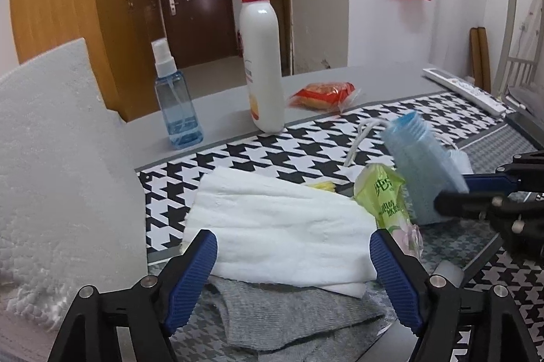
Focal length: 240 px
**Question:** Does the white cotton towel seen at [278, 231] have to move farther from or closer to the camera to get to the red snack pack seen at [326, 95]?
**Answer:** farther

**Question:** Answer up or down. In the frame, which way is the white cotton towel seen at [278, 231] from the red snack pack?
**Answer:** down

